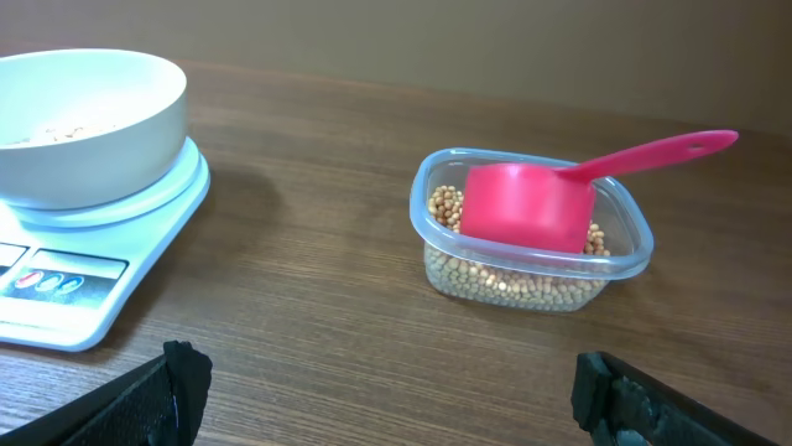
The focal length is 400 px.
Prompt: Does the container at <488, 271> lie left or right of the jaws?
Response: Right

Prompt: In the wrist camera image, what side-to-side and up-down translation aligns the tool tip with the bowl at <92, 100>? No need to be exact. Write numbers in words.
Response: Left by two hundred sixty-seven millimetres / up by twenty-three millimetres

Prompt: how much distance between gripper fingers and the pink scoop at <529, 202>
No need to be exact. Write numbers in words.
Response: One hundred seventy-five millimetres

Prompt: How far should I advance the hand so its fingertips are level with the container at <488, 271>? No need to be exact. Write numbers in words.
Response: One hundred fifty-six millimetres

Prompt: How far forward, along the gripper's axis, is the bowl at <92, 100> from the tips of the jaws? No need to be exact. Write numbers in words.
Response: Two hundred ninety millimetres

